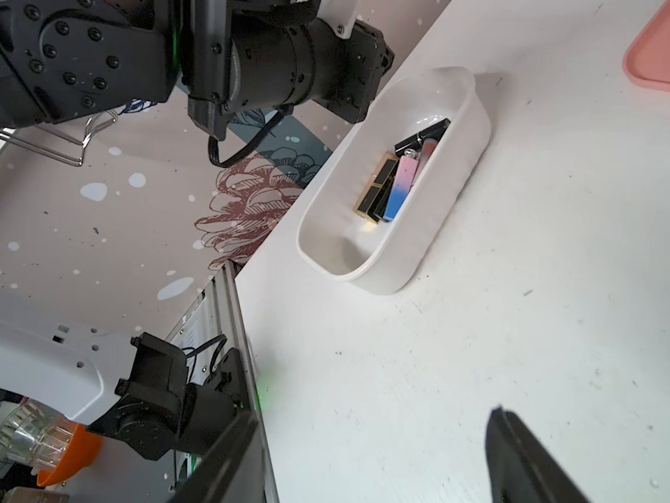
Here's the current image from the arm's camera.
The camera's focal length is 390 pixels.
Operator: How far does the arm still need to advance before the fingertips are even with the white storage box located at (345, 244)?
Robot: About 13.9 inches along the axis.
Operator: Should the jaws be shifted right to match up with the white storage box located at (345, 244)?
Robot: no
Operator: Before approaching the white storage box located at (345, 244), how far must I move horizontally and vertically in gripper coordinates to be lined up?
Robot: You'd move 1.5 inches to the left and 6.5 inches down.
